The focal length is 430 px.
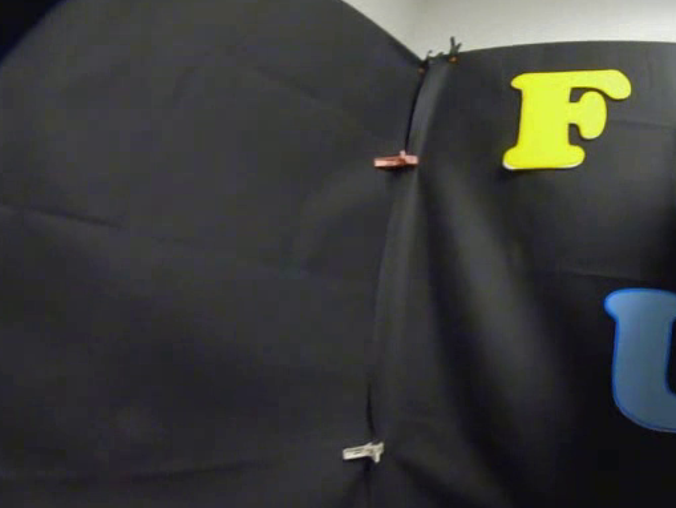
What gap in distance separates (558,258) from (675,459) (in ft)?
1.763

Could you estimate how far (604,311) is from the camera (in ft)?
2.271

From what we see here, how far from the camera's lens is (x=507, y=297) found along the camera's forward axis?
0.822 meters

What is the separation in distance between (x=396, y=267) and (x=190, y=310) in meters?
0.473

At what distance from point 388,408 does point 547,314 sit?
424 mm

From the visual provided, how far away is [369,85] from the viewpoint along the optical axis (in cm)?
92.3

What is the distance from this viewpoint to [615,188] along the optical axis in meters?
0.725

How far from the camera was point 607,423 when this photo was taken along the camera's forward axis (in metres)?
0.641

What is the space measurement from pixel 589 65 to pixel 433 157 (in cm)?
46.2

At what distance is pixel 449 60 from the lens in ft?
3.464

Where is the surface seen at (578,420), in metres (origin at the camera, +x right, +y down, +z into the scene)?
(0.463, 0.378, 0.682)

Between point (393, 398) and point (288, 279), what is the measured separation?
38.6 cm

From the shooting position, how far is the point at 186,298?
64.0 centimetres

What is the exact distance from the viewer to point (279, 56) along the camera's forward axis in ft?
2.458

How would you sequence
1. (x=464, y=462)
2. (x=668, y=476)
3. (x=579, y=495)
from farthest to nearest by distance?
(x=464, y=462)
(x=579, y=495)
(x=668, y=476)

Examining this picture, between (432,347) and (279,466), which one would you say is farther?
(432,347)

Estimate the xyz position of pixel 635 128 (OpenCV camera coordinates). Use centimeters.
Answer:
(58.7, -34.8, 72.3)

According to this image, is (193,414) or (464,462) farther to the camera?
(464,462)

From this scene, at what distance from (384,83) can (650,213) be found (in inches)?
27.10

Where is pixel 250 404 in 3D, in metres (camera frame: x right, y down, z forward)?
(-0.169, 0.272, 0.688)

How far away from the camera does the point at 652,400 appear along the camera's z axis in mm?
588

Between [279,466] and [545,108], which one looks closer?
[279,466]

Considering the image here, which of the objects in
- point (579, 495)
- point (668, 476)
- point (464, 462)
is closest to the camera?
point (668, 476)
